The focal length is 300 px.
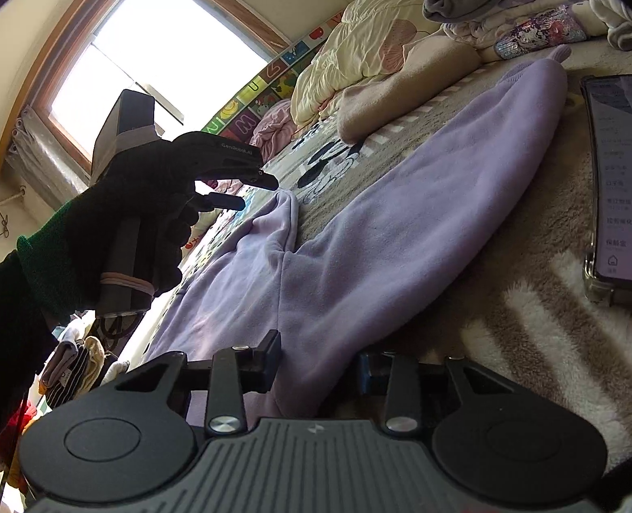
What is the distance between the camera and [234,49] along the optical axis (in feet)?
4.918

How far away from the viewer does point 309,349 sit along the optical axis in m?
0.134

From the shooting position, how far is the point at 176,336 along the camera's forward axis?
14.86 inches

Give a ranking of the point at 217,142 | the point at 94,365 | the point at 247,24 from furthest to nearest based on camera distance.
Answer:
1. the point at 247,24
2. the point at 94,365
3. the point at 217,142

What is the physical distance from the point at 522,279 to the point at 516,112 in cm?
10.9

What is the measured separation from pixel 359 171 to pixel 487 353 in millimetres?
265

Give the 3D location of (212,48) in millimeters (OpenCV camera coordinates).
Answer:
(-643, -1307, 1478)

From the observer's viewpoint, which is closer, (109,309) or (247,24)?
(109,309)

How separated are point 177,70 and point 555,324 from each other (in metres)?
2.116

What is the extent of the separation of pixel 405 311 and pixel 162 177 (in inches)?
7.68

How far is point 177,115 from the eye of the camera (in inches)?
64.48

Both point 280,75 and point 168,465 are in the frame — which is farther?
point 280,75

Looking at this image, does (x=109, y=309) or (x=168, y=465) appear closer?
(x=168, y=465)

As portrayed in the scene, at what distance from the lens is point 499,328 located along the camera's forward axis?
3.80 inches

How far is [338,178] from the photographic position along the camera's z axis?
14.49 inches

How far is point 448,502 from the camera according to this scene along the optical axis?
33 mm

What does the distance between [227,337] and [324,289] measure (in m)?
0.102

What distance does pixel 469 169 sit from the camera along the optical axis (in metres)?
0.149

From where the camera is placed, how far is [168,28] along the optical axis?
1.354 meters

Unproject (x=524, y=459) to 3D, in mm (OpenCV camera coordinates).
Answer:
(40, 38, 37)

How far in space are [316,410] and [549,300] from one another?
0.344 feet

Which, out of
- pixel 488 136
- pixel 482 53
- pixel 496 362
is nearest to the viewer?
pixel 496 362

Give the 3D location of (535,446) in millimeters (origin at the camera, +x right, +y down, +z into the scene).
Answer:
(45, 38, 39)
